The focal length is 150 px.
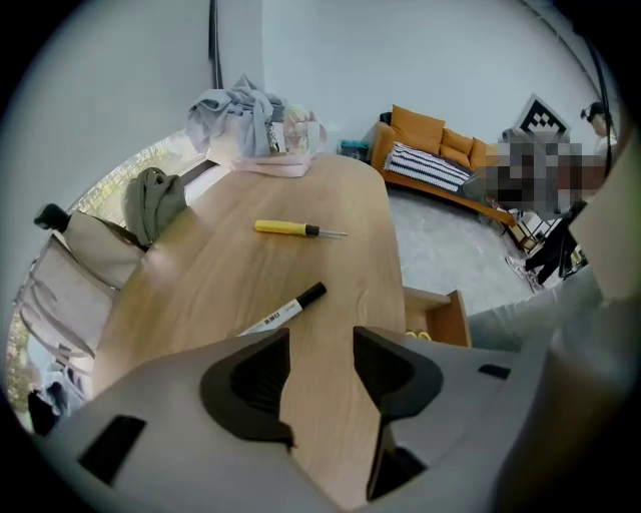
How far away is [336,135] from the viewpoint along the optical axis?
1.325 meters

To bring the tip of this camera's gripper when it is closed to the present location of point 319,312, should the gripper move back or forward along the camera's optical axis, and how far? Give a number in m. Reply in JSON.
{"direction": "forward", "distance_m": 0.070}

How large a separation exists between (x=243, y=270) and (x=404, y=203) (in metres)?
1.307

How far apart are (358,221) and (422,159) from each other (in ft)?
3.555

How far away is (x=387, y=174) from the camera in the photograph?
1.011 metres

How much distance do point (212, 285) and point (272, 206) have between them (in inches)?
7.60

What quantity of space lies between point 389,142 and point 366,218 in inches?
38.01

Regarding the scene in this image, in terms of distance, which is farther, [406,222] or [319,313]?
[406,222]

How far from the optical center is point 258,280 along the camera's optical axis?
0.202m

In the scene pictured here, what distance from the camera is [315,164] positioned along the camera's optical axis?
45.5 centimetres

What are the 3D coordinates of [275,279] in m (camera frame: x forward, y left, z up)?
(0.205, 0.062, -0.032)

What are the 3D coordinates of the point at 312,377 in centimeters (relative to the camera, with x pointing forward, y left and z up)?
(13.5, 0.8, -12.8)

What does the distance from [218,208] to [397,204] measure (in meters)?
1.218

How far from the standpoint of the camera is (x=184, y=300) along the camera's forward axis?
0.174m

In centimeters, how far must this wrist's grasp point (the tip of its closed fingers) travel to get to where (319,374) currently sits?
7.8

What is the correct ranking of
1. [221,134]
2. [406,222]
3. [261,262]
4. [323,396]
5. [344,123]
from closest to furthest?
[323,396], [261,262], [221,134], [406,222], [344,123]

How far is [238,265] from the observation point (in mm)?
216

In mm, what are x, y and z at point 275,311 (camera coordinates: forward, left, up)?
(178, 56, -69)

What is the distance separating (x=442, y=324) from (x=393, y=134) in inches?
44.47

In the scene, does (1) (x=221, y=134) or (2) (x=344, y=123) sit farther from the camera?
(2) (x=344, y=123)

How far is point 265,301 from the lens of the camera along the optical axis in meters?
0.185

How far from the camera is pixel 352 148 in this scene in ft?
4.124

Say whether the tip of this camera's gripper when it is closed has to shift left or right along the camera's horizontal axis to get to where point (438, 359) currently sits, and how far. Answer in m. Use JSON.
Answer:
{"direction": "right", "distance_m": 0.040}

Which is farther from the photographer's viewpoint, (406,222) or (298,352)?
(406,222)

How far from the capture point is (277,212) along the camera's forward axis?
0.962 feet

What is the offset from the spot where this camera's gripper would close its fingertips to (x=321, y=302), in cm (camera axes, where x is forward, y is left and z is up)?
(7.8, 0.8, -0.5)

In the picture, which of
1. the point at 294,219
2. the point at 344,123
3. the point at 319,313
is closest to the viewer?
the point at 319,313
